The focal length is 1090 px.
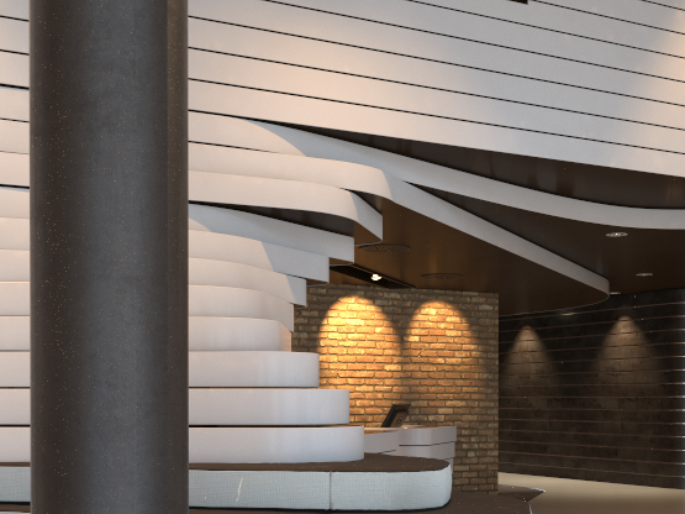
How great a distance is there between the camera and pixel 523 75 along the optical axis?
304 inches

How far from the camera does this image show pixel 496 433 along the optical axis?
13.4 metres

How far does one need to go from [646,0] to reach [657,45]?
331mm

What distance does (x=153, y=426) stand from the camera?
2.49m

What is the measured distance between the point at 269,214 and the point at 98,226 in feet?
14.3

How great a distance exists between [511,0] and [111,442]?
6092 millimetres

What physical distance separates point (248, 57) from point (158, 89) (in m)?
4.22

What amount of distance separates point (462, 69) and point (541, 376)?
1024 cm

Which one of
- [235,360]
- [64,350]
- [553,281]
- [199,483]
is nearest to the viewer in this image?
[64,350]

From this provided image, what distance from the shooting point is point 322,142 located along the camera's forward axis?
7.06m

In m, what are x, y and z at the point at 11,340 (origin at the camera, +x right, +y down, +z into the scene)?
(-1.63, 0.41, 5.36)

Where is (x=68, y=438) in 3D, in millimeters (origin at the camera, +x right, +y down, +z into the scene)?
(-623, 409, 2444)

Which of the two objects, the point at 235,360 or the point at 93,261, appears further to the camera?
the point at 235,360

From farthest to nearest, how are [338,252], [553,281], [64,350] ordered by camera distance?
[553,281], [338,252], [64,350]

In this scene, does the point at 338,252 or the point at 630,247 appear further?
the point at 630,247

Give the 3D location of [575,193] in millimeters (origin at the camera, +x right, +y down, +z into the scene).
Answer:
(1908, -508, 9053)

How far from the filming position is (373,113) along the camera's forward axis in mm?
7097

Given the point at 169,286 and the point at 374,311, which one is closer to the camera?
the point at 169,286

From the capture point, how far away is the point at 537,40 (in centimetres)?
782

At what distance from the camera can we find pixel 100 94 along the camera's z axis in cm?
254

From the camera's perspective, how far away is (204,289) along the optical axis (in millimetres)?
5682

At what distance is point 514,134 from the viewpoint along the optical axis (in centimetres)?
763

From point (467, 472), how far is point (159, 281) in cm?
1109
